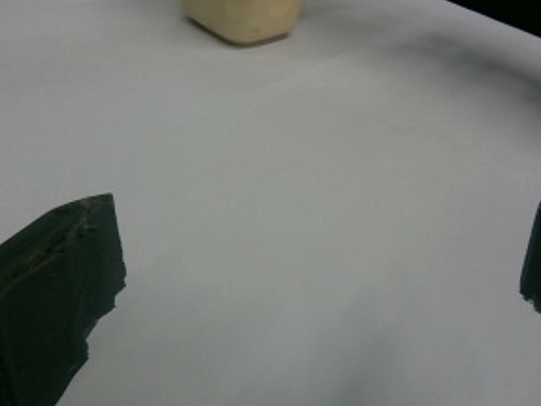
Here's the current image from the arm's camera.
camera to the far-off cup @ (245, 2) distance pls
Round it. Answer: 30 centimeters.
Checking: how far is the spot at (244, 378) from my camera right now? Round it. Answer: 15 centimeters.
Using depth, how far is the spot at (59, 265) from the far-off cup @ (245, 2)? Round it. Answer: 28 centimeters.
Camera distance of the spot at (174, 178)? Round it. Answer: 21 centimeters.
